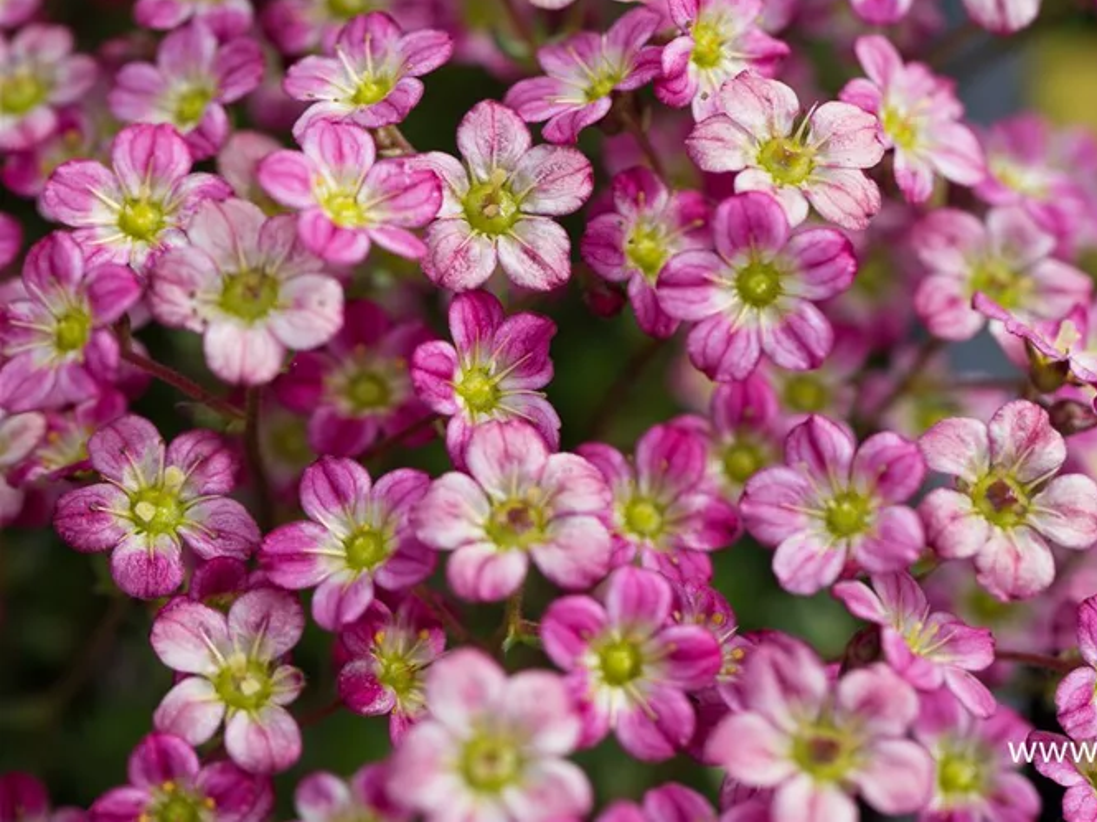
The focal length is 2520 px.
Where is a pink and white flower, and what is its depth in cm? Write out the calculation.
Pixel: (155, 505)
Edge pixels: (58, 502), (249, 514)
Apparent span = sqrt((249 - 58)^2 + (514 - 502)^2) = 191 px
Physical span ≈ 1.5 cm
Depth = focal length * physical span / apparent span = 2520 * 1.5 / 191 = 19.8 cm
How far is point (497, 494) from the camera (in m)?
0.19
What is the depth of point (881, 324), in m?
0.23
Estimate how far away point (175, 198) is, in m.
0.20
